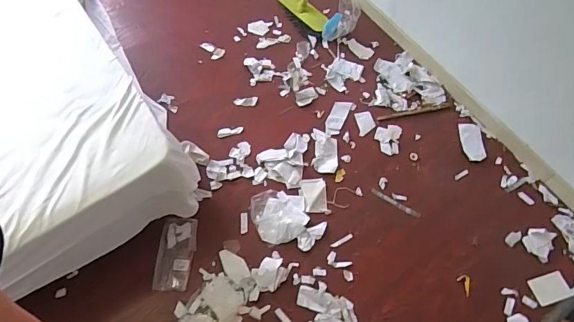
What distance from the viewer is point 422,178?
1.776 meters

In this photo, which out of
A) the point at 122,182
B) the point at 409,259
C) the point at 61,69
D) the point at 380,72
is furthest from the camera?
the point at 380,72

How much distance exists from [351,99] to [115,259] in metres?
1.250

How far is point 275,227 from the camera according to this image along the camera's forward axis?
1597mm

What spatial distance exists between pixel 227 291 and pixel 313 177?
588mm

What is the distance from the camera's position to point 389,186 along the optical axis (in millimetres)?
1717

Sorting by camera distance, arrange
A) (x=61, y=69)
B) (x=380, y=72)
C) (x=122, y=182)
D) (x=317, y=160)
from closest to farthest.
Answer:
(x=122, y=182) < (x=61, y=69) < (x=317, y=160) < (x=380, y=72)

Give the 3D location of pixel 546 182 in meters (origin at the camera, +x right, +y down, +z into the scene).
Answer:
(1.142, 0.096, 1.754)

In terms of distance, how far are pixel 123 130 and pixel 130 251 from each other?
52.1 centimetres

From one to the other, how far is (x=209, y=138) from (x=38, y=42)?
2.466ft

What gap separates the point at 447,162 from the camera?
179.8 centimetres

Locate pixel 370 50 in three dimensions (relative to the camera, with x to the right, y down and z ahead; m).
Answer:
(0.429, -0.568, 2.053)

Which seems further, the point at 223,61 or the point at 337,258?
the point at 223,61

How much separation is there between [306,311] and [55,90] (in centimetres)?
118.7

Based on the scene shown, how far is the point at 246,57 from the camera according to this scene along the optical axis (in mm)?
2000

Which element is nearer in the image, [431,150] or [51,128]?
[51,128]

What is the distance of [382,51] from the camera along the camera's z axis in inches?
81.33

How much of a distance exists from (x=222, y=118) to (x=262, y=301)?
0.852 m

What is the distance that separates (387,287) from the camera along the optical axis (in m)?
1.529

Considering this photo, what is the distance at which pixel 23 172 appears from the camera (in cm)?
124.6

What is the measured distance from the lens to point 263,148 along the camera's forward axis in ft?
5.819

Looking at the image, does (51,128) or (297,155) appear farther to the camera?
(297,155)

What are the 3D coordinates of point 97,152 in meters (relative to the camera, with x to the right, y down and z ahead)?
(-0.586, -0.027, 1.231)
